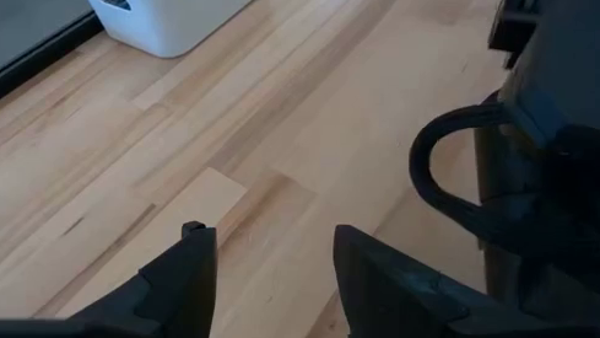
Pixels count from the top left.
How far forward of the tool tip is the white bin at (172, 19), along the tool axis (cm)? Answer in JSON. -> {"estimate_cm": 32.2}
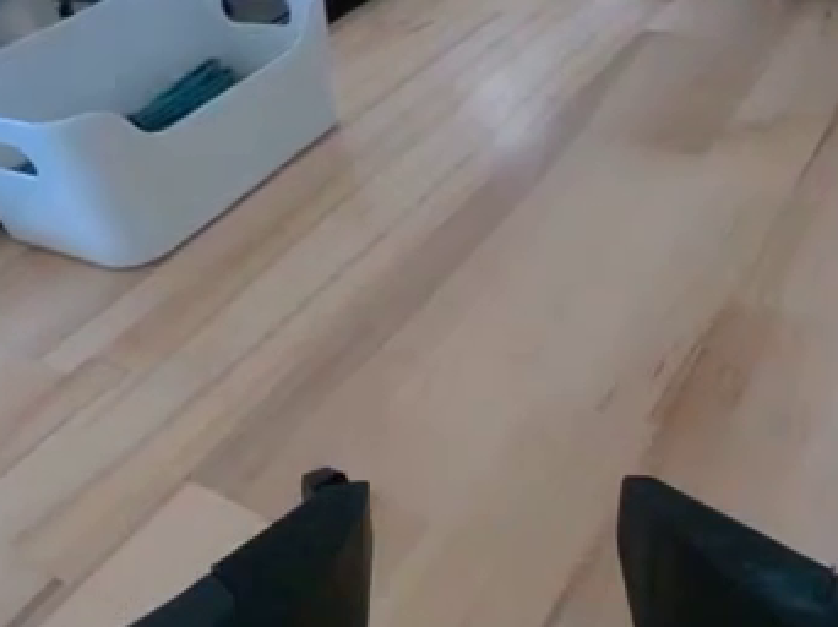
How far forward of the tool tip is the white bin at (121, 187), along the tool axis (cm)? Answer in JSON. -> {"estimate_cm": 28.4}
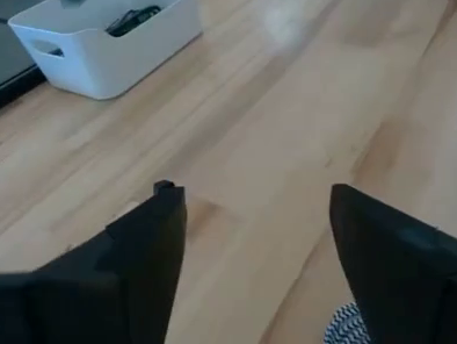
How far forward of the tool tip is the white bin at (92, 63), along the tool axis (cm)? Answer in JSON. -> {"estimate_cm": 28.3}
